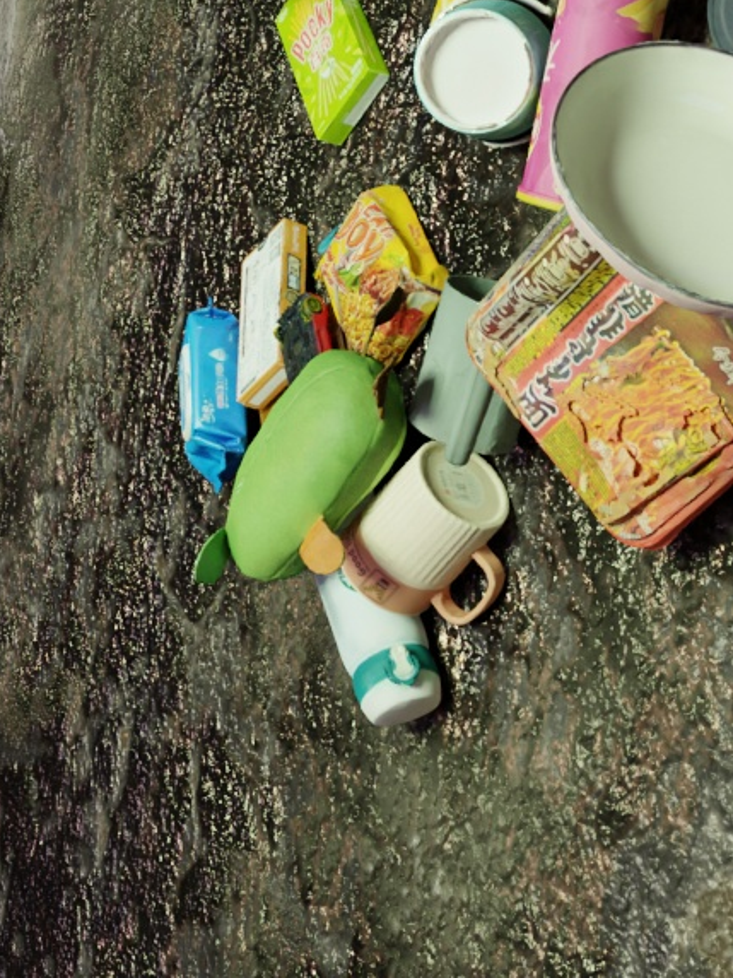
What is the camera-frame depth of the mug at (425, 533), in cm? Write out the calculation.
Edge pixels: (445, 446), (445, 620)
Physical size parallel to the image plane: about 12.4 cm
Size in pixels = 620 - 446 = 174 px
Focal length: about 1570 px
Depth = focal length * physical size / size in pixels = 1570 * 12.4 / 174 = 111.9 cm
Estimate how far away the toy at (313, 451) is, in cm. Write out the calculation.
Edge pixels: (370, 358), (253, 580)
Physical size parallel to the image plane: about 18.0 cm
Size in pixels = sqrt((370 - 253)^2 + (580 - 358)^2) = 251 px
Depth = focal length * physical size / size in pixels = 1570 * 18.0 / 251 = 112.6 cm
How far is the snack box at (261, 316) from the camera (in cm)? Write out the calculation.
Edge pixels: (279, 221), (267, 406)
Physical size parallel to the image plane: about 15.8 cm
Size in pixels = sqrt((279 - 267)^2 + (406 - 221)^2) = 185 px
Depth = focal length * physical size / size in pixels = 1570 * 15.8 / 185 = 134.1 cm
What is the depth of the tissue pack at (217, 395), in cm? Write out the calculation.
Edge pixels: (209, 301), (219, 490)
Physical size parallel to the image plane: about 16.7 cm
Size in pixels = sqrt((219 - 209)^2 + (490 - 301)^2) = 189 px
Depth = focal length * physical size / size in pixels = 1570 * 16.7 / 189 = 138.7 cm
